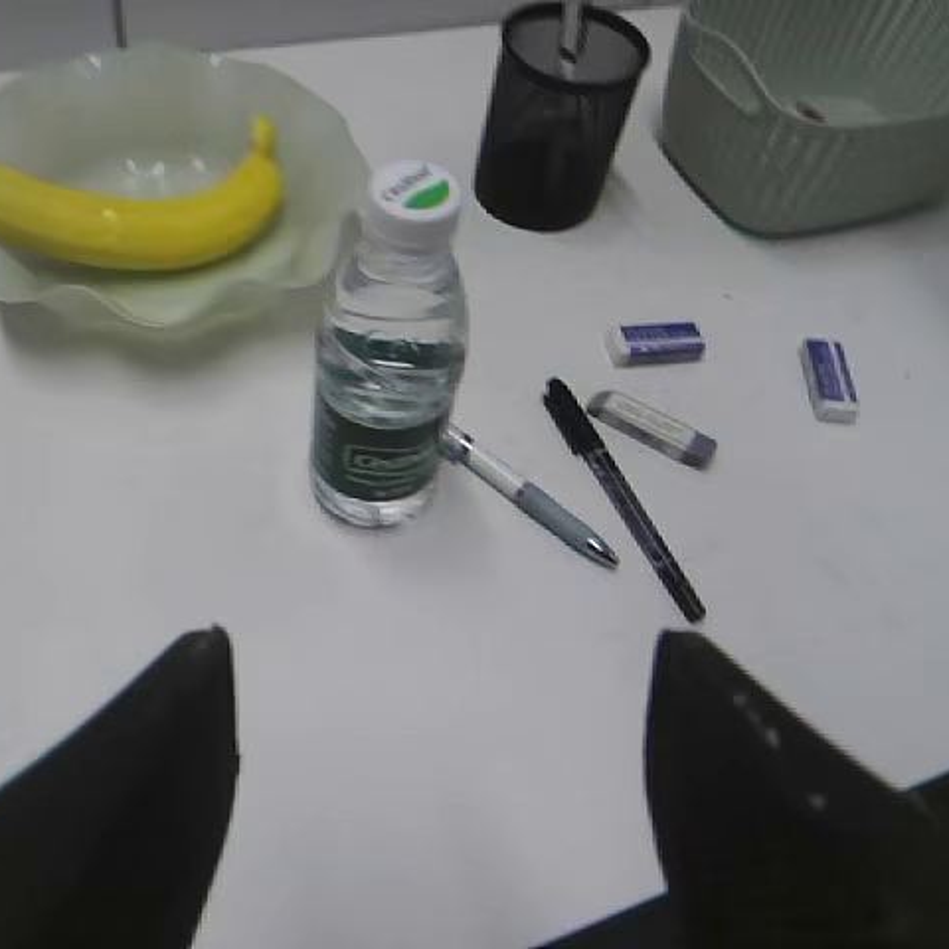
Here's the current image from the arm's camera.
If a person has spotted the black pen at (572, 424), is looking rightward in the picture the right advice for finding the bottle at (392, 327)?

no

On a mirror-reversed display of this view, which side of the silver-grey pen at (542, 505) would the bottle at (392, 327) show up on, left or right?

right

